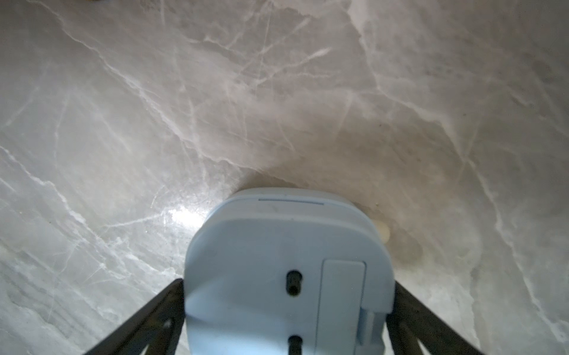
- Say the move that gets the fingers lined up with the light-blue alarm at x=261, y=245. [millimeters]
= 9 to the left, 30 up
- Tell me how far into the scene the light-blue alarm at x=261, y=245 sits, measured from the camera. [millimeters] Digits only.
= 78
